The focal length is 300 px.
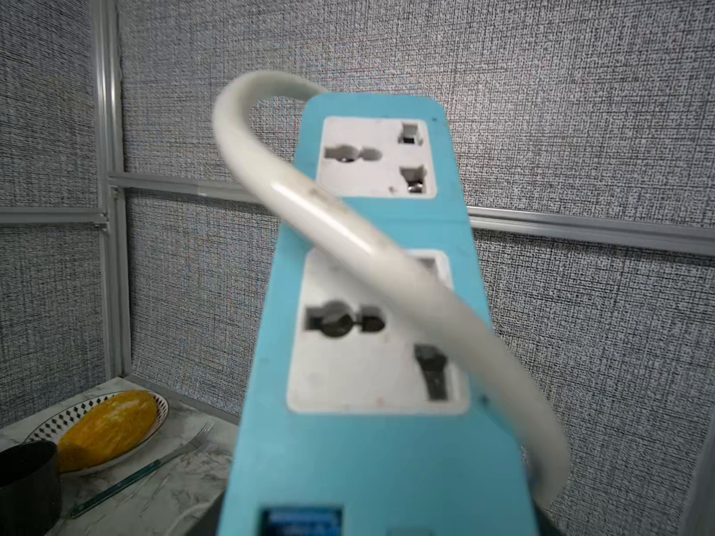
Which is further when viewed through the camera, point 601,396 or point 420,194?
point 601,396

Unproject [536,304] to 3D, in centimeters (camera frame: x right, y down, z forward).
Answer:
(26.3, 4.9, 42.5)

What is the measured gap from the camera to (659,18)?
1.110 ft

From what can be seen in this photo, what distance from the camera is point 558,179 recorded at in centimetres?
40.0

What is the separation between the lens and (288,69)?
1.849 feet

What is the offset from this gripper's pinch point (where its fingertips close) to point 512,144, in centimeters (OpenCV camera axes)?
(21.8, -21.8, 32.8)

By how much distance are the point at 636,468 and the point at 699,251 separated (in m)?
0.28

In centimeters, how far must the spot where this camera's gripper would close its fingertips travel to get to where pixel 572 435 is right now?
47.7

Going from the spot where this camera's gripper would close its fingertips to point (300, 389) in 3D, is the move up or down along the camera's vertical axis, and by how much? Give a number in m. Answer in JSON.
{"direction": "up", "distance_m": 0.029}

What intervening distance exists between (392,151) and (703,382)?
0.52 meters

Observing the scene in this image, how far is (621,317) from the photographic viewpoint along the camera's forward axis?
1.247ft

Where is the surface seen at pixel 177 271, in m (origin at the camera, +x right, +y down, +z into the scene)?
(-0.443, 0.007, 0.772)

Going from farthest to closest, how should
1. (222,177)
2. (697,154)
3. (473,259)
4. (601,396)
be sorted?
(222,177), (601,396), (697,154), (473,259)

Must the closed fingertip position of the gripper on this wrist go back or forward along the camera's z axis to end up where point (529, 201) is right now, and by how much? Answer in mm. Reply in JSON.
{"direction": "forward", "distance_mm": 325}

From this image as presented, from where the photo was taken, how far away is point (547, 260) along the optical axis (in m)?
0.42

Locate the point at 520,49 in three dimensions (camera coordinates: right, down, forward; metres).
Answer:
(0.234, -0.291, 0.406)

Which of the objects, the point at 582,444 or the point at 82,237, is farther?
the point at 82,237

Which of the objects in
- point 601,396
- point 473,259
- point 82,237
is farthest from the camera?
point 82,237

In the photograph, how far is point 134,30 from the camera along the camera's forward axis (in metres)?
0.71

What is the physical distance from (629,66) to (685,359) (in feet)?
1.16

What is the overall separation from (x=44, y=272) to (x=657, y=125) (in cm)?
115.3

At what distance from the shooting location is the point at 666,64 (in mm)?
340

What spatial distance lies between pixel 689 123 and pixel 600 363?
30.0cm

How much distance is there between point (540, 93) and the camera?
1.318 ft

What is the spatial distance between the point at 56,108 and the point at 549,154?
993 mm

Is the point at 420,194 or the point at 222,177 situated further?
the point at 222,177

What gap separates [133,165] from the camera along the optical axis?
0.78m
